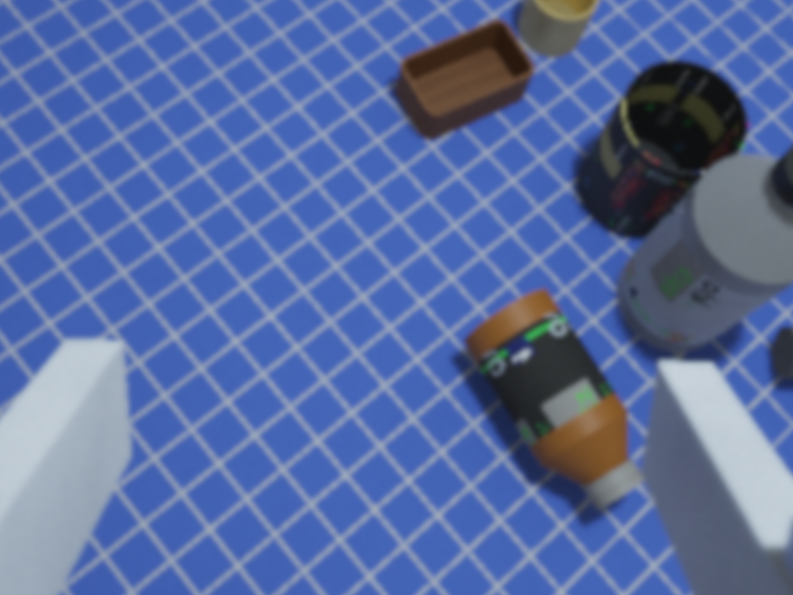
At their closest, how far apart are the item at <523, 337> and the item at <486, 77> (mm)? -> 124 millimetres
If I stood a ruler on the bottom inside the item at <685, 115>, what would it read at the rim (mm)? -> 86 millimetres
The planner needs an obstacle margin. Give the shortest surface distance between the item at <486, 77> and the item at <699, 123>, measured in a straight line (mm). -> 55 millimetres
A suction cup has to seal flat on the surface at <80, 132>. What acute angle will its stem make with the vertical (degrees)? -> 0°
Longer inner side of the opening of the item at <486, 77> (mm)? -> 72 millimetres
